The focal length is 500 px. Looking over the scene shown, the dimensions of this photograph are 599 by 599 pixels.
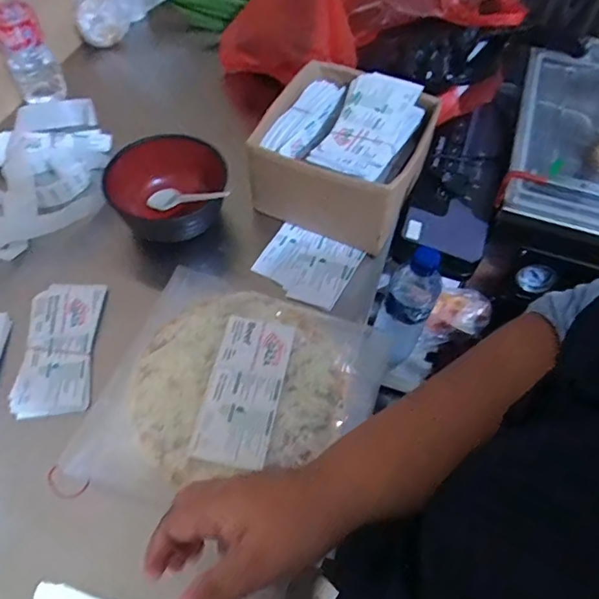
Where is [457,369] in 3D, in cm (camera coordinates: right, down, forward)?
(11.2, 4.9, 35.8)

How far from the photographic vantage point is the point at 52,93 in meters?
0.74

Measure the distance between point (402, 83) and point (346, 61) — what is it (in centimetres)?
8.7

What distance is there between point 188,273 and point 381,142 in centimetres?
26.8

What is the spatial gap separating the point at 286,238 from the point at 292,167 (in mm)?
106

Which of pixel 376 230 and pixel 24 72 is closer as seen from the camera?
pixel 376 230

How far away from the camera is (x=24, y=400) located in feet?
1.67

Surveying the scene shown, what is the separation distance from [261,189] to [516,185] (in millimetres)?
307

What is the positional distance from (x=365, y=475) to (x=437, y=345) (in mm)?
497

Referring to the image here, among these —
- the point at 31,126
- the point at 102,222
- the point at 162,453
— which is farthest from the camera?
the point at 31,126

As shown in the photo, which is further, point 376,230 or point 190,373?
point 376,230

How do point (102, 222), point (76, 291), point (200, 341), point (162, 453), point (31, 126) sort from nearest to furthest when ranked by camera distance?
point (162, 453), point (200, 341), point (76, 291), point (102, 222), point (31, 126)

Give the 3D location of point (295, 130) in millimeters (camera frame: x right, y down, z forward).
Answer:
(-5, -203, 607)

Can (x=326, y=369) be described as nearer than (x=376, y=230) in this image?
Yes

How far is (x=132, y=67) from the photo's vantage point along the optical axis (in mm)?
882

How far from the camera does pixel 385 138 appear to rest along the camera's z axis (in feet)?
1.93

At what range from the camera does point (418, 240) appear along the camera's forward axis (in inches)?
25.45

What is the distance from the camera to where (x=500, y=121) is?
738mm

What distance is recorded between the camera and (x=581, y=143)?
0.69 m

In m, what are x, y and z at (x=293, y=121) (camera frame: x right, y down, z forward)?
(-0.007, -0.215, 0.611)

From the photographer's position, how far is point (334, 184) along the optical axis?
55.6 cm

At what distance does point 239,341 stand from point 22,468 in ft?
0.77

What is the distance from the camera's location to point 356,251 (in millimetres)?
630
